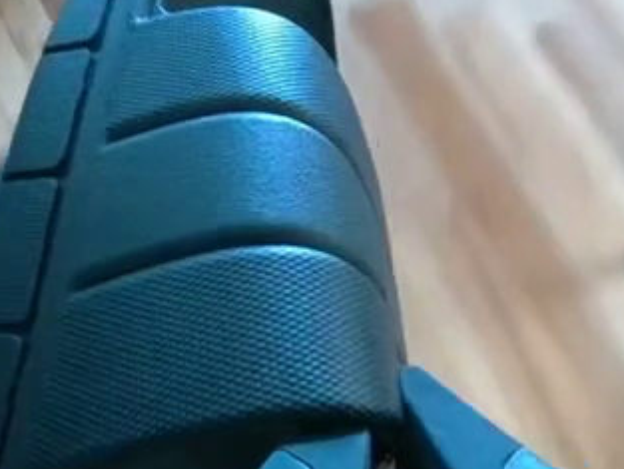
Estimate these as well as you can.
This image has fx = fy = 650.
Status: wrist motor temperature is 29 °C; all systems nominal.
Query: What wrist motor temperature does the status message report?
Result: The reported wrist motor temperature is 29 °C.
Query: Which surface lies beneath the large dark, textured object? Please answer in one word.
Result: Floor
Query: What's the z-distance of the spot at [204, 244] from the camera? Roughly is fine.
Result: 95 millimetres
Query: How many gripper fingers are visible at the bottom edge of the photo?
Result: Two gripper fingers are visible.
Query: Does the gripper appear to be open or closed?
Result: Closed, or nearly so
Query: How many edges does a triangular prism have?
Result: A triangular prism has nine edges.
